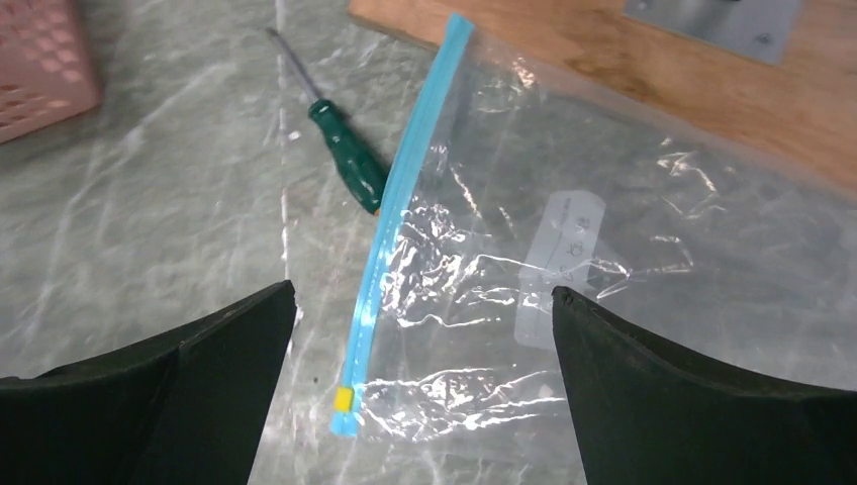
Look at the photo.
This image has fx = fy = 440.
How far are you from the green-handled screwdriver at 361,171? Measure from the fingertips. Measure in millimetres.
150 millimetres
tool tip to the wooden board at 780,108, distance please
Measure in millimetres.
271 millimetres
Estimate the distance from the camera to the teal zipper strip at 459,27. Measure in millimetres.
269 millimetres
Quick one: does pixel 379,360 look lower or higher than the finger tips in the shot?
lower
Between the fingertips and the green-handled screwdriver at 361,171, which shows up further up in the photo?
the green-handled screwdriver at 361,171
